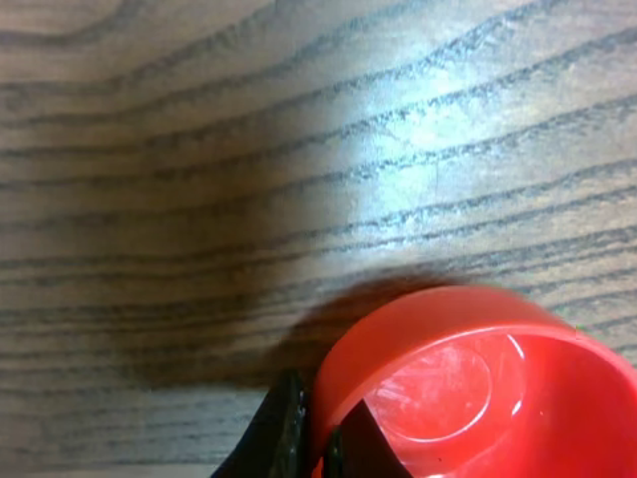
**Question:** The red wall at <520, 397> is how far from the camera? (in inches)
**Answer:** Depth: 4.1 in.

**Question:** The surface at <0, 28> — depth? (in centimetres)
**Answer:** The depth is 8.6 cm.

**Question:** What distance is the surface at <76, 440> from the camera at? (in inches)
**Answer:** Around 4.0 in.

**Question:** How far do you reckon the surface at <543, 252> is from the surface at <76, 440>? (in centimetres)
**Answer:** My estimate is 11.9 cm.

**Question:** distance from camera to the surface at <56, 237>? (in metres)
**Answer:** Depth: 0.093 m.

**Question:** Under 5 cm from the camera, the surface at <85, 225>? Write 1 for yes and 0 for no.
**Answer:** 0

